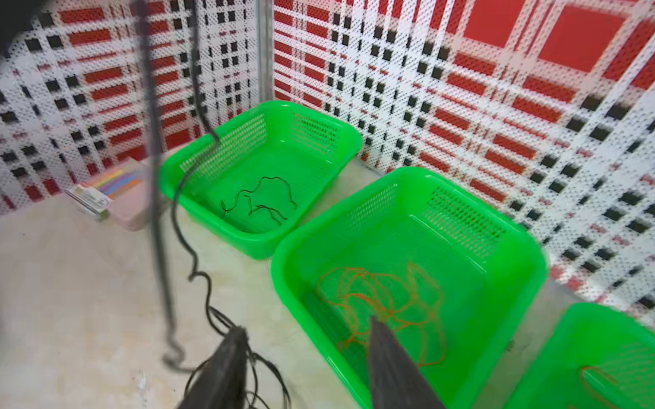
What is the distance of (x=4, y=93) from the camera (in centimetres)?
44.2

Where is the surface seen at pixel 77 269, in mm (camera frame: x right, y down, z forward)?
(-396, 96, 434)

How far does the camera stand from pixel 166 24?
577mm

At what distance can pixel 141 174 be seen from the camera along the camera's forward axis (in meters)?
0.566

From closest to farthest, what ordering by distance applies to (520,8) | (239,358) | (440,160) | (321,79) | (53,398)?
1. (239,358)
2. (53,398)
3. (520,8)
4. (440,160)
5. (321,79)

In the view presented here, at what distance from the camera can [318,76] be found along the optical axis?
74.4 centimetres

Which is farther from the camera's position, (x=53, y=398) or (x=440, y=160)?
(x=440, y=160)

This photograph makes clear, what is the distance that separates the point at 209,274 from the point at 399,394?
0.446 meters

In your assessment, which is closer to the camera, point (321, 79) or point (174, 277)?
point (174, 277)

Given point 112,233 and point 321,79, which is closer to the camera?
point 112,233

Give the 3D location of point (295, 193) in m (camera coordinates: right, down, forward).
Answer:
(-0.071, -0.024, 0.618)

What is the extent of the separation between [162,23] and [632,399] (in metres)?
0.961

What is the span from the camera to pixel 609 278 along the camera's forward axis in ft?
1.773

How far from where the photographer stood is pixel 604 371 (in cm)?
43.0

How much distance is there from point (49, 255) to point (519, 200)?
2.718 feet

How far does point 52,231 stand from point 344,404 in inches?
21.45

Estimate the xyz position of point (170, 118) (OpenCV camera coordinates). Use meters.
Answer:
(-0.399, -0.204, 0.692)

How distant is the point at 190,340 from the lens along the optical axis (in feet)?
1.301

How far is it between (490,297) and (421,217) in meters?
0.173

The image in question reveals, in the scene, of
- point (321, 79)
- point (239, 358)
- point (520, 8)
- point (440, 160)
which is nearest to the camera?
point (239, 358)

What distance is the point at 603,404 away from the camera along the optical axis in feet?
1.382

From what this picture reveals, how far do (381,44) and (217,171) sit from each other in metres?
0.424

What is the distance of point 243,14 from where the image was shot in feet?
2.301
